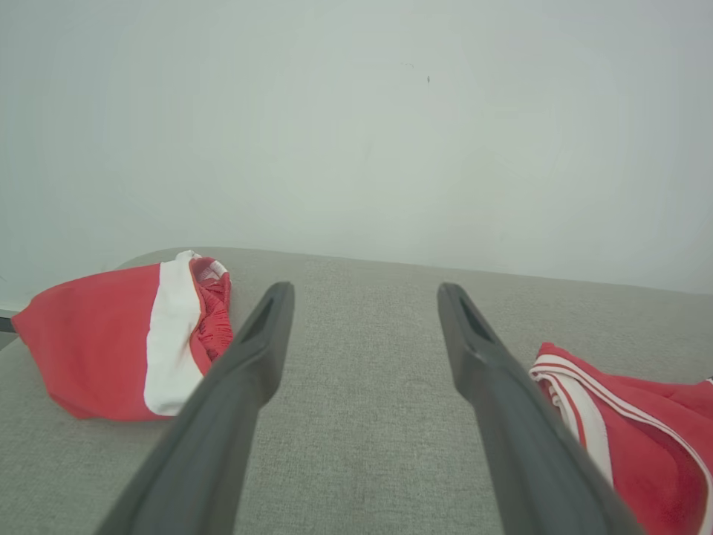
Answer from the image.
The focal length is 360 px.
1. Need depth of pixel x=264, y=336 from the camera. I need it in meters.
0.083m.
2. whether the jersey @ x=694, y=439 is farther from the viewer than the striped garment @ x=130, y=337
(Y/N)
N.
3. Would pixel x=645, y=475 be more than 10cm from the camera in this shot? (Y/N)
Y.
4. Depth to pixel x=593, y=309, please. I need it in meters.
0.410m.
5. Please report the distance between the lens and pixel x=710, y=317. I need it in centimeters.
41.9cm.
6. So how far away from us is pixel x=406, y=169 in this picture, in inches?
24.6in.
